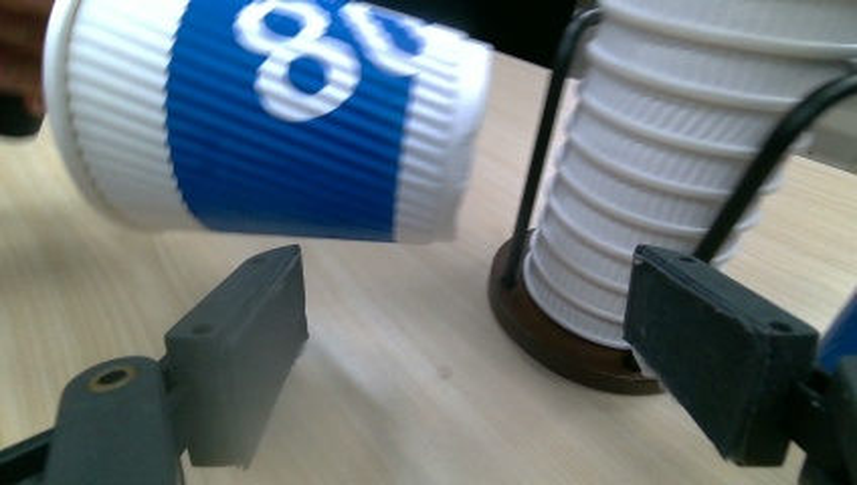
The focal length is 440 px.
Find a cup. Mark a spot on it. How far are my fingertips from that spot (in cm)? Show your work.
Where the fingertips would meet: at (462, 267), depth ≈ 11.2 cm
Cup: at (273, 122), depth ≈ 9.4 cm
Ahead = object depth - fingertip depth = 9.4 - 11.2 = -1.8 cm
Right of the fingertips ≈ -4.2 cm
Down from the fingertips ≈ -3.2 cm
Distance = √(ahead² + right² + down²) = √((-1.8)² + (-4.2)² + (-3.2)²) = 5.6 cm
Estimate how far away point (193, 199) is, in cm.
10.4
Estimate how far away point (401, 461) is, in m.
0.152
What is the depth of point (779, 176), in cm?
14.8
